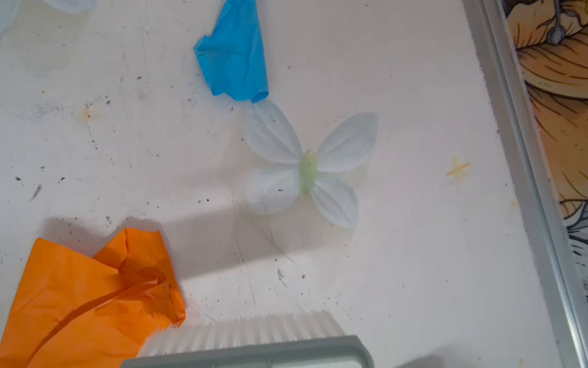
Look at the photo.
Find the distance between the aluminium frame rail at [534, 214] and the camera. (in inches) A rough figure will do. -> The aluminium frame rail at [534, 214] sits about 12 inches away.
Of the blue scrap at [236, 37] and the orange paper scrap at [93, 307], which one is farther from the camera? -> The blue scrap is deeper.
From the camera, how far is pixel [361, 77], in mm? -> Roughly 268 millimeters.
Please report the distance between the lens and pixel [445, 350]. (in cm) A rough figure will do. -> Roughly 25 centimeters from the viewpoint.
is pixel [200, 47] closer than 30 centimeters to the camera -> yep
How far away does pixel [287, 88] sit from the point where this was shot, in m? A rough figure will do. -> Somewhere near 0.25 meters.
